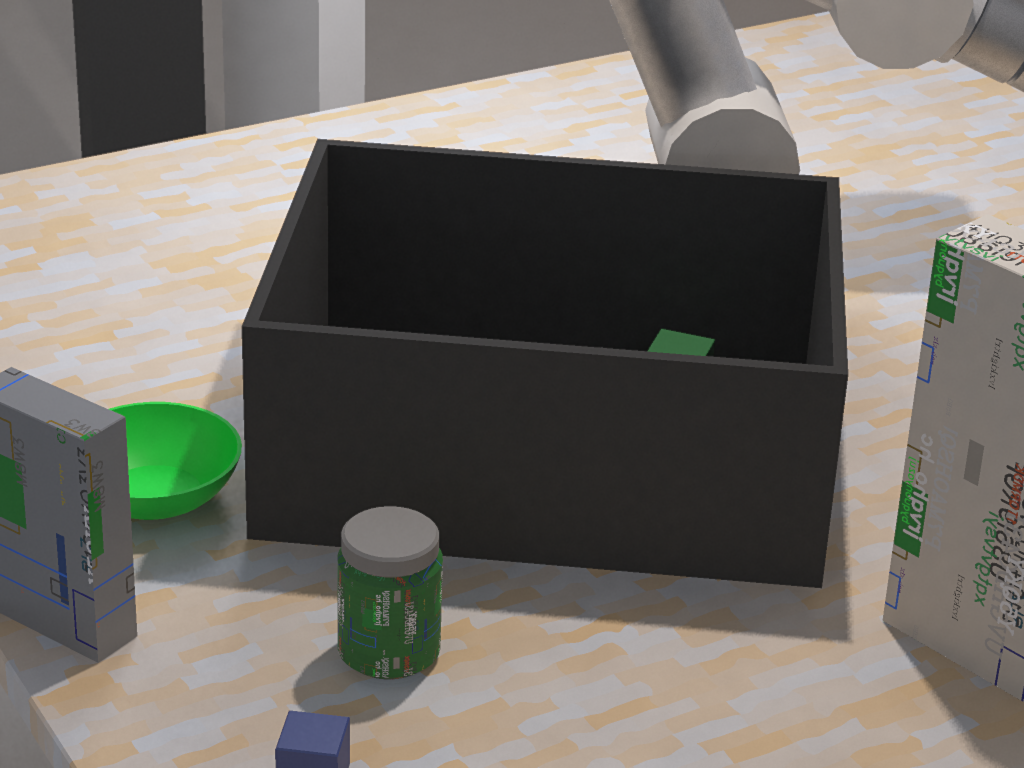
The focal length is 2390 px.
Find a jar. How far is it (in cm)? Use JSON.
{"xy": [389, 593], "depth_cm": 149.7}
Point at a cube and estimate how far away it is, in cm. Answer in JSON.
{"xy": [313, 741], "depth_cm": 142.3}
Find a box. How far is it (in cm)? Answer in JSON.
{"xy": [65, 517], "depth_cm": 149.9}
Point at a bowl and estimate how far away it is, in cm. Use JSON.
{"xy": [176, 457], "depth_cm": 174.1}
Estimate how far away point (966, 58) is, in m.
1.902
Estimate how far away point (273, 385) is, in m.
1.604
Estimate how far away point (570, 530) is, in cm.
164.0
